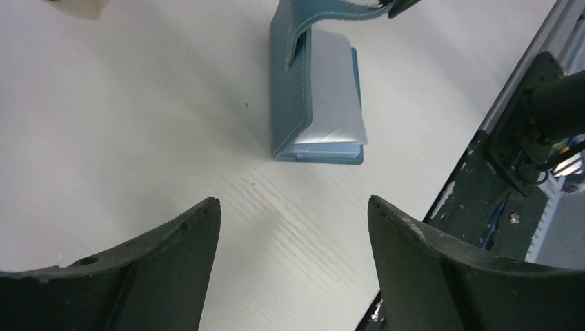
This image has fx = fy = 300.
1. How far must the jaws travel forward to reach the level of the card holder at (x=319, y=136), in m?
0.06
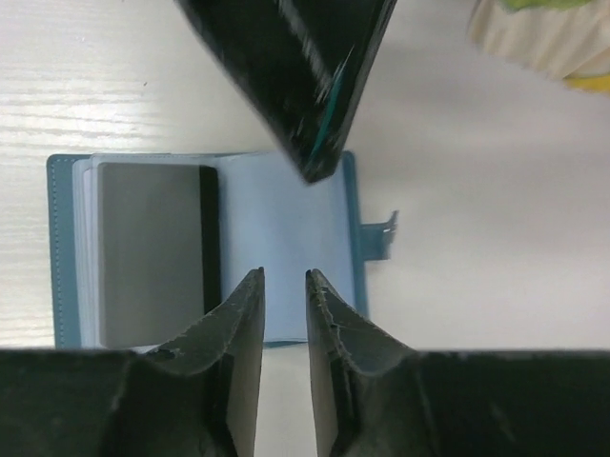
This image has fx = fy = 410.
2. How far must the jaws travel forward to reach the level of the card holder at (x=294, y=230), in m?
0.06
